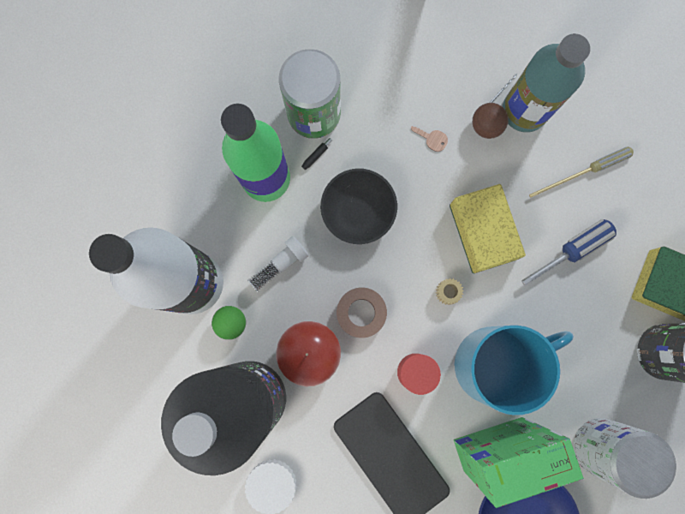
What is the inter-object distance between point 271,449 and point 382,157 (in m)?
0.374

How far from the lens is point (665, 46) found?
87.2 centimetres

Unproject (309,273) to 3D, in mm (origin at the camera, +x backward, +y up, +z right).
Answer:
(-840, -20, -40)

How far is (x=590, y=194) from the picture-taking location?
0.850 meters

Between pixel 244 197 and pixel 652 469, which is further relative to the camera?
pixel 244 197

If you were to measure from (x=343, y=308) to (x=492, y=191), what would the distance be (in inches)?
8.70

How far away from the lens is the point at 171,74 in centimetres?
86.8

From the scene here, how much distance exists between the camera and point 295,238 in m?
0.818

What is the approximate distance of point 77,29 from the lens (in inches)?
34.45

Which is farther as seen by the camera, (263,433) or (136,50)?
(136,50)

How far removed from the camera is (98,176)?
0.854 metres

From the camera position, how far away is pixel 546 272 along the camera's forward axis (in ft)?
2.755

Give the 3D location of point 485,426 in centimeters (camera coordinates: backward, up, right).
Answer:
(-81.9, -19.9, 16.8)

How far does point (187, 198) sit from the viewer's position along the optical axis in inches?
33.48

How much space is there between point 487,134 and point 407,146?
98mm

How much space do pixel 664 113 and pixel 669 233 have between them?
150 millimetres

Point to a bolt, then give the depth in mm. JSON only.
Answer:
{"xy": [280, 263], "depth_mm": 816}

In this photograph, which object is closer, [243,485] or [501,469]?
[501,469]
